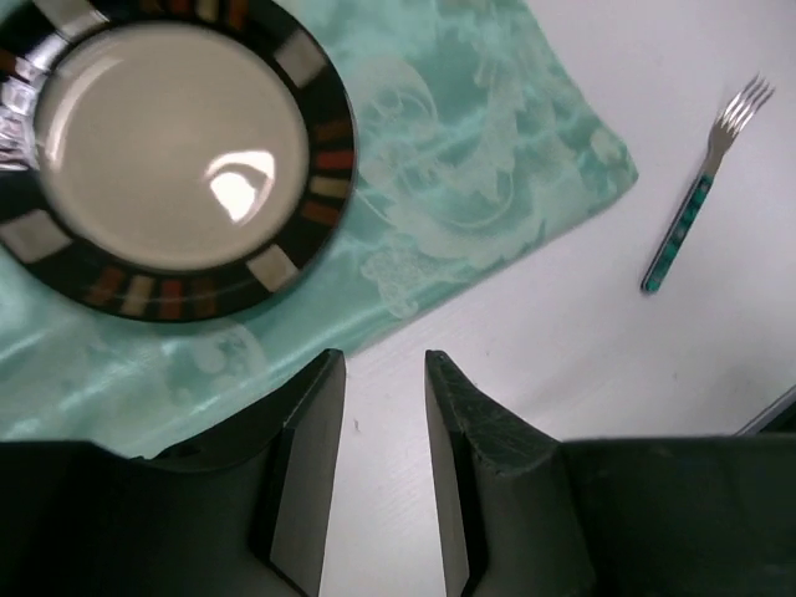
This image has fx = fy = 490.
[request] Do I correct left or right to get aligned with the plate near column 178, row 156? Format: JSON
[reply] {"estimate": "left"}
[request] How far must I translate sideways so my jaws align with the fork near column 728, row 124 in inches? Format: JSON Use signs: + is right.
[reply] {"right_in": 11.5}
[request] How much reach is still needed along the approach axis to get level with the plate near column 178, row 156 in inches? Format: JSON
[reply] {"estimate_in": 7.3}
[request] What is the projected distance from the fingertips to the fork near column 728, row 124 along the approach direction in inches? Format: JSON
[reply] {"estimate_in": 12.0}
